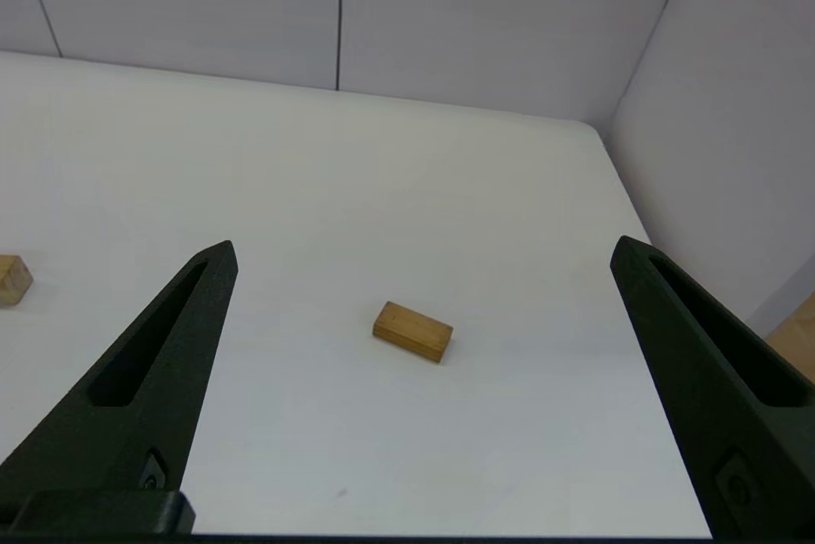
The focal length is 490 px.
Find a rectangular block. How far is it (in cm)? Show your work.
Position in the image: (404, 327)
Edge pixels: (378, 316), (446, 345)
Apparent span = sqrt((446 - 378)**2 + (345 - 316)**2) = 74 px
Physical span ~ 5.6 cm
Depth = focal length * physical span / apparent span = 490 * 5.6 / 74 = 37.1 cm
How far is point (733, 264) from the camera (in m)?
0.388
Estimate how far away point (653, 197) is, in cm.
52.6
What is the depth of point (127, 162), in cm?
51.0
